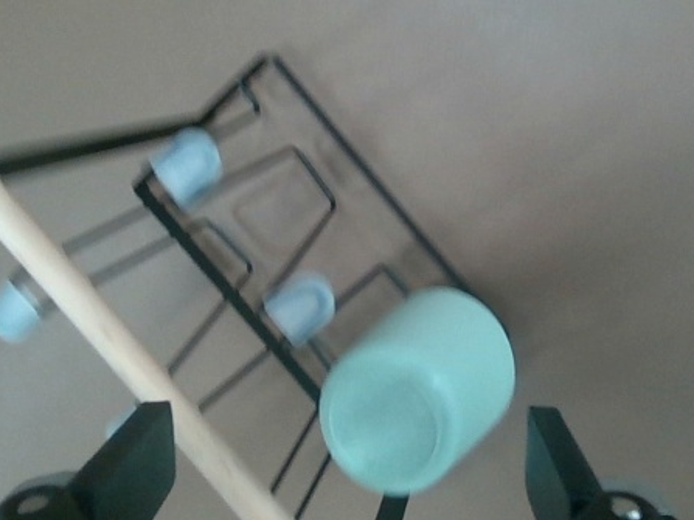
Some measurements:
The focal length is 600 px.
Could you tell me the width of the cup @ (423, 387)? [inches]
2.6in or so.
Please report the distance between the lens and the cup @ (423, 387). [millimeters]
Around 240mm.
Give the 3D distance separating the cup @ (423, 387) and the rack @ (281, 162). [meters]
Close to 0.183m.
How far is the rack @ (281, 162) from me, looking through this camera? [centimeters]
About 37.1cm from the camera.
